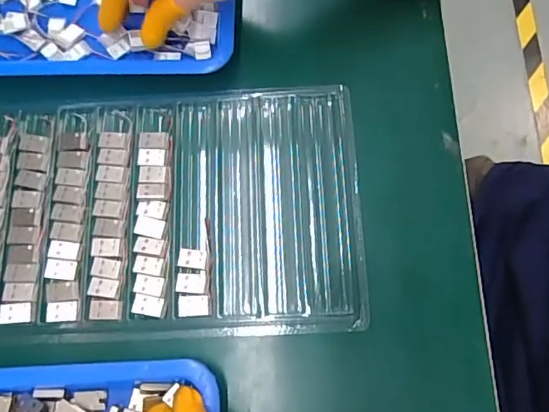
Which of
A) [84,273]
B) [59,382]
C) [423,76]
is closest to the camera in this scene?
[59,382]

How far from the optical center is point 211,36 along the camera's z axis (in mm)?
356

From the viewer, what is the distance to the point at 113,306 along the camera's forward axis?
31.0 cm

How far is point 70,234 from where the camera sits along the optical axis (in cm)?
32.3

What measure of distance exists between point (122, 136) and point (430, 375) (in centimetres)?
25.2

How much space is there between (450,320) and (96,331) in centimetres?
21.9

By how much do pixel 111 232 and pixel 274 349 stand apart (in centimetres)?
12.9

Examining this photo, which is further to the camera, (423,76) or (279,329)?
(423,76)

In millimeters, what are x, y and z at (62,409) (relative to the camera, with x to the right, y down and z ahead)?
(-124, 119, 294)

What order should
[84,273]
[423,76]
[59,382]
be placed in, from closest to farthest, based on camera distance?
[59,382], [84,273], [423,76]

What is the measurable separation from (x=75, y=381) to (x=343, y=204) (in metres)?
0.20

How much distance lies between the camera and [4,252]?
322 mm

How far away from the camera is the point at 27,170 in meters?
0.34

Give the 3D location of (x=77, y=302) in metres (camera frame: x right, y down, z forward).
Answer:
(-0.125, 0.061, 0.314)

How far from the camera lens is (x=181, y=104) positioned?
341 millimetres

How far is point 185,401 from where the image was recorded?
10.71 inches

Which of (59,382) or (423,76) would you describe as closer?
(59,382)

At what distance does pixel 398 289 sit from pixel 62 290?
0.21 m

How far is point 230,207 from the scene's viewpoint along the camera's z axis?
32.8 cm

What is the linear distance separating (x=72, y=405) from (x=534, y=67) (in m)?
1.23

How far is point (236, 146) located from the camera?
0.34 meters

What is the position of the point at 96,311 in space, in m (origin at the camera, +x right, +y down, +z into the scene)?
(-0.112, 0.065, 0.310)

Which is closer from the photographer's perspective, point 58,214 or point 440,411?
point 440,411
